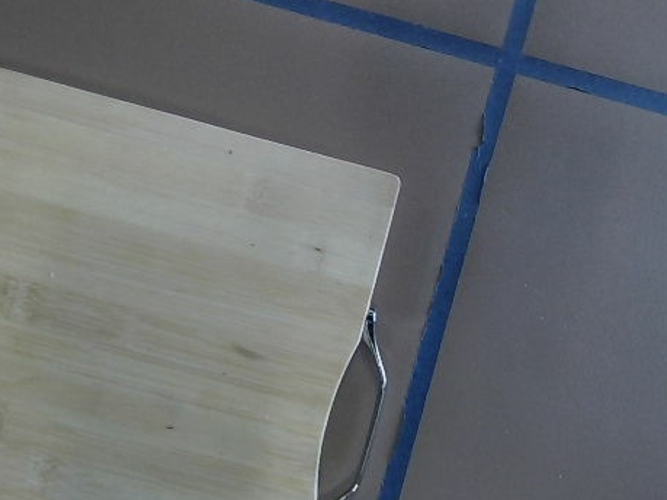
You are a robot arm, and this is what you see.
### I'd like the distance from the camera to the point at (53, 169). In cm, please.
Measured from the camera, the point at (53, 169) is 31.2 centimetres away.

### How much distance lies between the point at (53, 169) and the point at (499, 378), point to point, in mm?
The point at (53, 169) and the point at (499, 378) are 233 millimetres apart.

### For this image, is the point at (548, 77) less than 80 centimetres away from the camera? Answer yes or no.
yes

